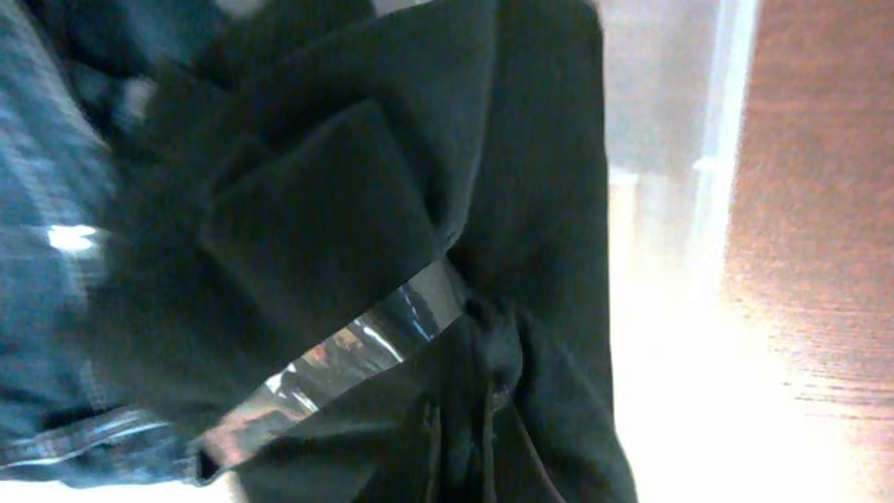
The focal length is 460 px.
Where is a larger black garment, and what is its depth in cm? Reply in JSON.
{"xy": [370, 146], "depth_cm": 15.6}
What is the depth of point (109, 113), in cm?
15.3
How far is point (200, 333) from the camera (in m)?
0.161
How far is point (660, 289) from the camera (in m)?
0.265
